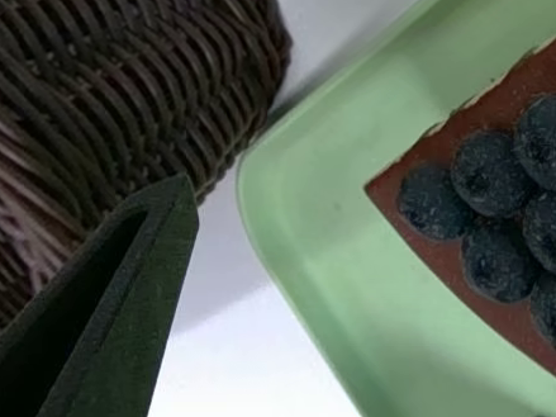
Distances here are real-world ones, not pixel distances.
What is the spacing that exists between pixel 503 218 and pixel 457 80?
0.07m

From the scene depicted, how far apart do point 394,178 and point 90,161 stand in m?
0.07

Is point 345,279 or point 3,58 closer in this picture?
point 3,58

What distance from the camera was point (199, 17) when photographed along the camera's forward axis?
0.726ft

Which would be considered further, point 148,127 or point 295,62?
point 295,62

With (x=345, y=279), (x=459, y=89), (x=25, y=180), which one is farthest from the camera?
(x=345, y=279)

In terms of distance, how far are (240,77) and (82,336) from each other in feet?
0.49

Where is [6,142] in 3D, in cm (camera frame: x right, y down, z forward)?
(-5.0, -1.2, 16.8)

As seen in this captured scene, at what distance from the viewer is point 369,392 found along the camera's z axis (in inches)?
11.47

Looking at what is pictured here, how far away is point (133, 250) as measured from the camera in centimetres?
10.5

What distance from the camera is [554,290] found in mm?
133

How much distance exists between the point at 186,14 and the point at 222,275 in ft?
0.51

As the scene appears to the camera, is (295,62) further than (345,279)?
No

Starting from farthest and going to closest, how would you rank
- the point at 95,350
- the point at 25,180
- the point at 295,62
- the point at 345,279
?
the point at 345,279, the point at 295,62, the point at 25,180, the point at 95,350

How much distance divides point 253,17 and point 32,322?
0.16m

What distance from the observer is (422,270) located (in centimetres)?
24.5

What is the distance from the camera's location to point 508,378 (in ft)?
0.78

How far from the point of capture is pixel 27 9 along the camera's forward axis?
0.19m

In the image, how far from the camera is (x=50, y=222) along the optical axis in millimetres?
170

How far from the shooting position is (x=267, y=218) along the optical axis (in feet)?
0.95

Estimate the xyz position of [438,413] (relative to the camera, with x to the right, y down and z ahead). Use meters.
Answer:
(0.055, 0.070, 0.274)

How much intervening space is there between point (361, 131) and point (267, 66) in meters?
0.03

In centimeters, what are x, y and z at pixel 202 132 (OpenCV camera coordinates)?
(-1.8, -1.9, 22.1)
